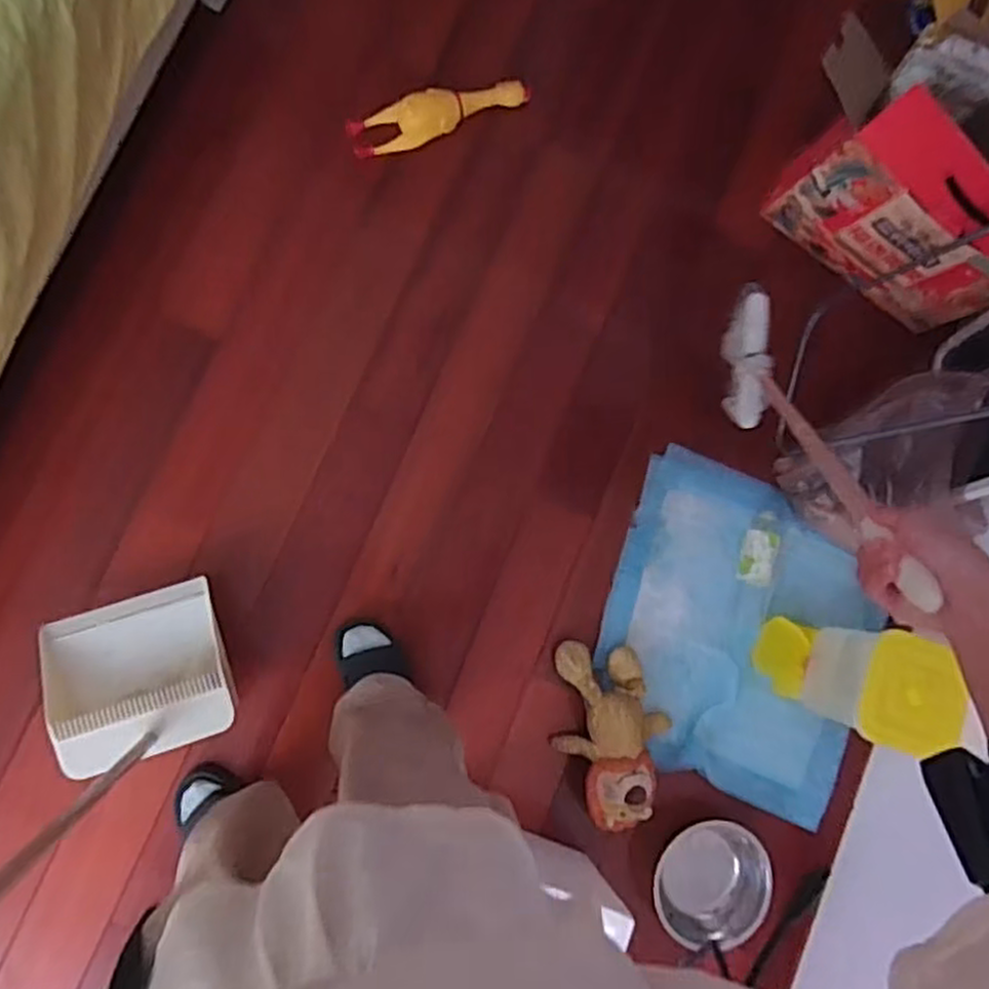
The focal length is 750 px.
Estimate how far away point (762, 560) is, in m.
1.35
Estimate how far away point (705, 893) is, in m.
1.27
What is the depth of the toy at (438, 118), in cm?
136.4
